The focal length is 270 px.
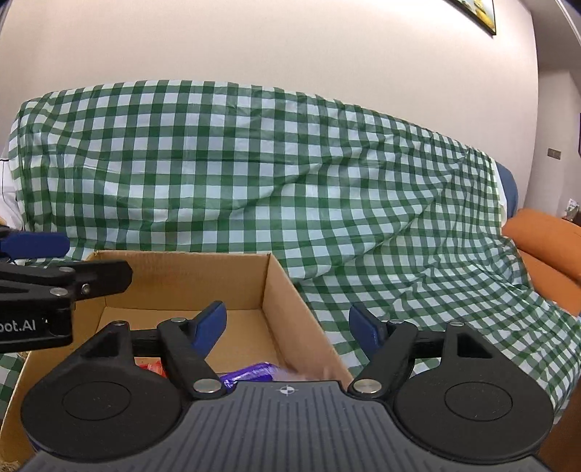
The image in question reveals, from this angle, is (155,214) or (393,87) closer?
(155,214)

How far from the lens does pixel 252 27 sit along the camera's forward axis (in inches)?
24.74

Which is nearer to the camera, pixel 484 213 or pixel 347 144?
pixel 347 144

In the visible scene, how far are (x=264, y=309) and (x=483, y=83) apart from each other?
4.691 feet

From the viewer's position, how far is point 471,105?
92.0 cm

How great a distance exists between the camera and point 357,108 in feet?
2.30

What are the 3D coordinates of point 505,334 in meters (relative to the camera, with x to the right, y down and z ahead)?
(0.515, 0.215, 0.461)

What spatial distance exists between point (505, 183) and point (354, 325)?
4.329ft

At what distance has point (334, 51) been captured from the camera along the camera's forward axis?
2.346ft

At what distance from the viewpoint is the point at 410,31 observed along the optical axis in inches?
29.16

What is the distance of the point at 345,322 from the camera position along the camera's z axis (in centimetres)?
48.9

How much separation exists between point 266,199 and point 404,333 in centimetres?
58.1

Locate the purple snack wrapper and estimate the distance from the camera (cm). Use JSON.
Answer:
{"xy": [251, 374], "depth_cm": 27.6}

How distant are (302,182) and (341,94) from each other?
1.218ft

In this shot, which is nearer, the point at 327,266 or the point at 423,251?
the point at 327,266

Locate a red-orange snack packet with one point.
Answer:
(154, 367)

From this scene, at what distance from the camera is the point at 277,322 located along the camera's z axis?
36.9 cm

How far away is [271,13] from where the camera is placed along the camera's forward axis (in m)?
0.62

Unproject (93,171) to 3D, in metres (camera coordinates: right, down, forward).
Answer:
(-0.440, -0.163, 0.484)
